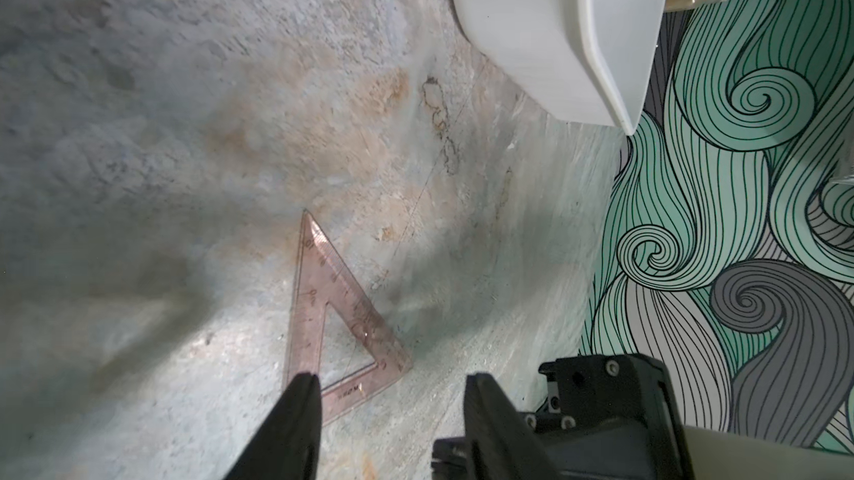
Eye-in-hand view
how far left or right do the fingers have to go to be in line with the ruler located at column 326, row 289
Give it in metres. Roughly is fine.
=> 0.03m to the left
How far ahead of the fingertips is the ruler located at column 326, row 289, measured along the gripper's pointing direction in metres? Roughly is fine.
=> 0.05m
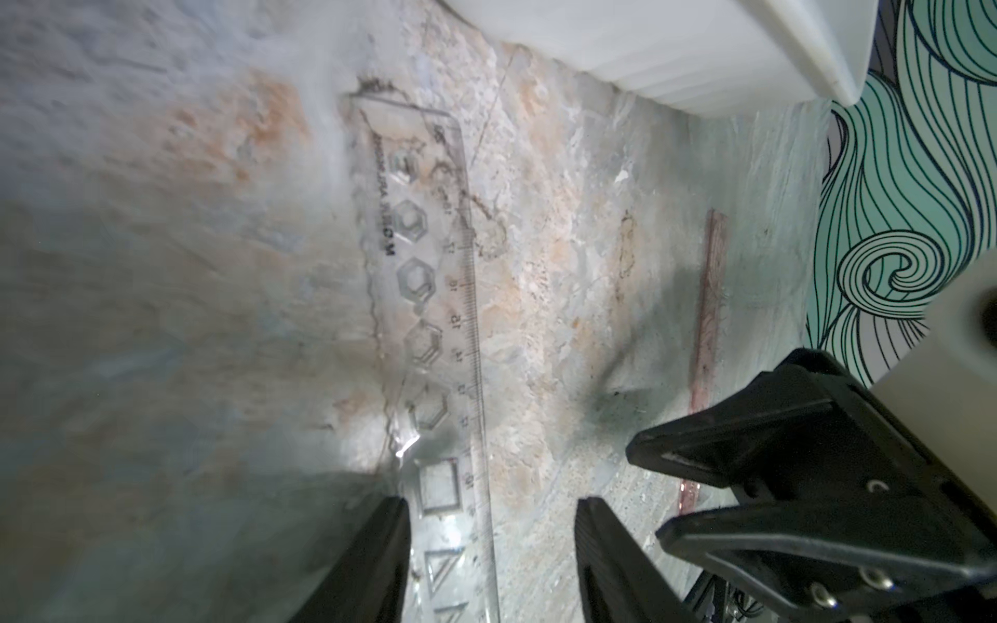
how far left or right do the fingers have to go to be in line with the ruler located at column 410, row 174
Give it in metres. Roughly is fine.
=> 0.02m to the left
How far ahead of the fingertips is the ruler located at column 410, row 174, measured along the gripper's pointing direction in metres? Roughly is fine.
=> 0.04m
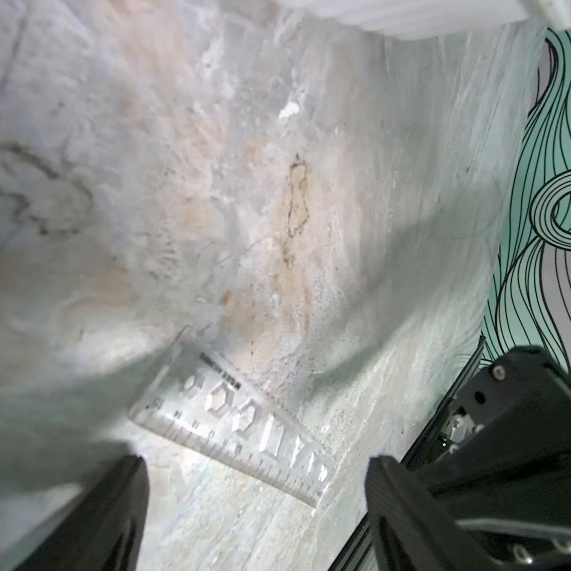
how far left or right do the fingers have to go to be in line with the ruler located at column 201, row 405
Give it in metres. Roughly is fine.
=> 0.02m to the left
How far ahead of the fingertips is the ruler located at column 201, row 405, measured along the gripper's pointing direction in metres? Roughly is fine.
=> 0.02m
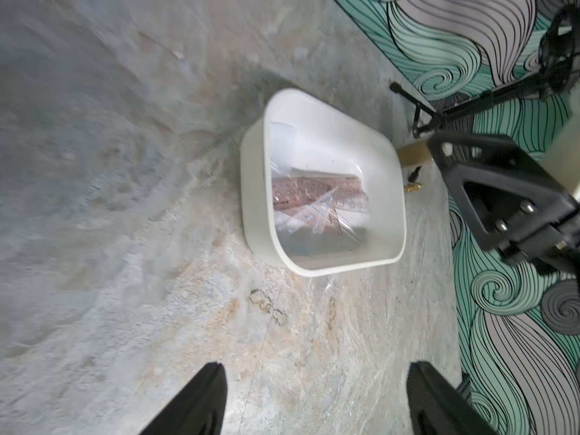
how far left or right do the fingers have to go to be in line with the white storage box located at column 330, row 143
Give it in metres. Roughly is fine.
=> 0.02m to the right
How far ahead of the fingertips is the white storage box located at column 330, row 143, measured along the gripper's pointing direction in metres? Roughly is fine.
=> 0.28m
